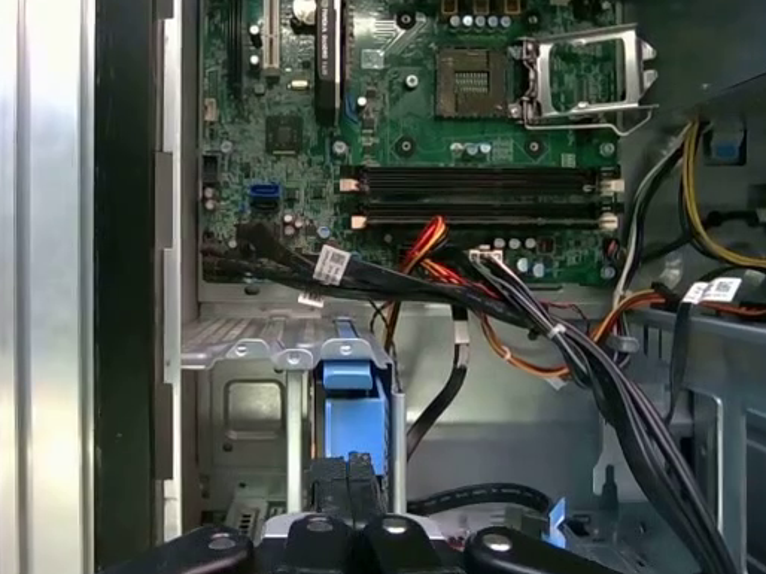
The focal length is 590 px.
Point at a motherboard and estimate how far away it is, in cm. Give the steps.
Position in the image: (380, 15)
Edges: (203, 82), (623, 82)
Size in pixels = 623 - 203 = 420 px
Physical size ≈ 24.0 cm
Depth = focal length · physical size / size in pixels = 590 · 24.0 / 420 = 33.7 cm
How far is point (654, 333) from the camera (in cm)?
30.7
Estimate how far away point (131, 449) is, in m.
0.188
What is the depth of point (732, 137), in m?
0.353
